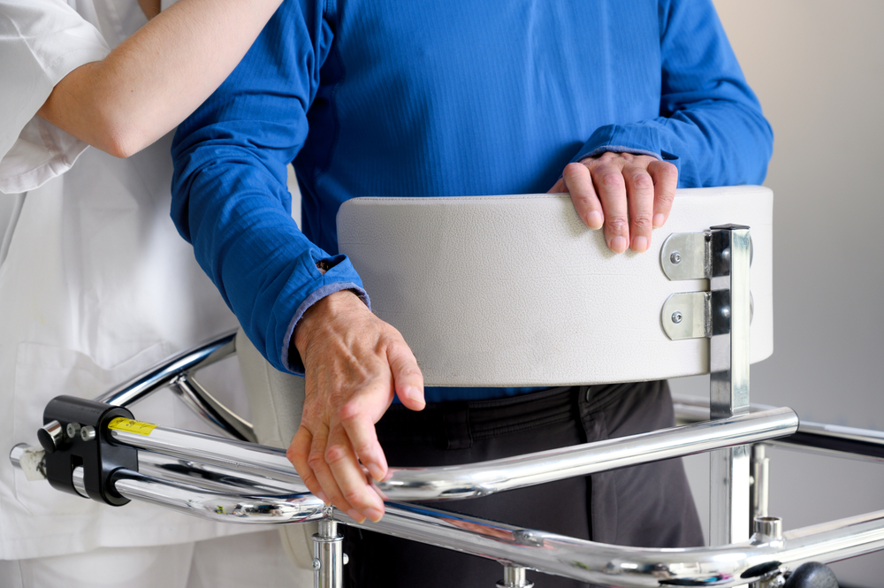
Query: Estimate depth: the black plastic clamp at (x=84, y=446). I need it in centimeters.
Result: I'd say 89.9cm.
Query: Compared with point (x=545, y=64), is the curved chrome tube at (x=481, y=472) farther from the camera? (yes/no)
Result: No.
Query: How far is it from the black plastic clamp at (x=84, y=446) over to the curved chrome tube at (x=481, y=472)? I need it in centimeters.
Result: Estimated: 38.3cm.
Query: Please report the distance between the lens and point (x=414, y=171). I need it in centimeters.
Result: Depth: 96.2cm.
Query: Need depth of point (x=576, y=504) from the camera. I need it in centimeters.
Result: That's 99.9cm.
